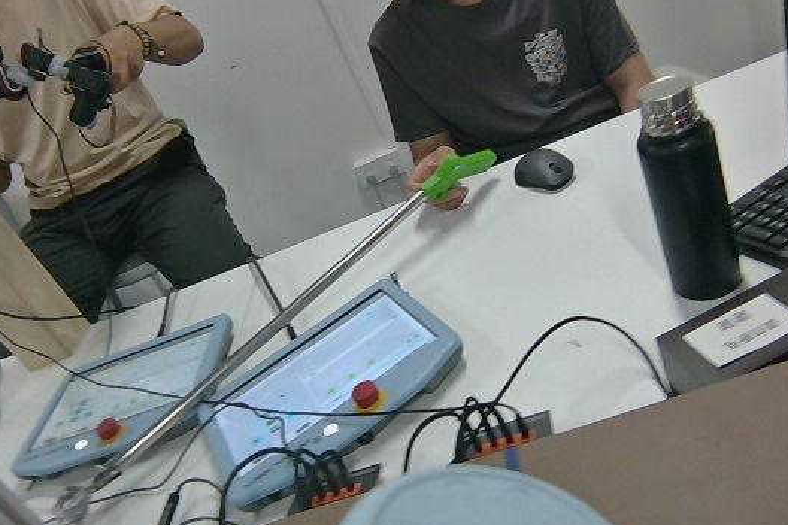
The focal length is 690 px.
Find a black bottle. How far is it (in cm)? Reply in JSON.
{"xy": [676, 140], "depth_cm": 60.2}
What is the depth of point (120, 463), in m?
0.84
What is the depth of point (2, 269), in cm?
109.8
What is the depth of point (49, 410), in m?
1.03
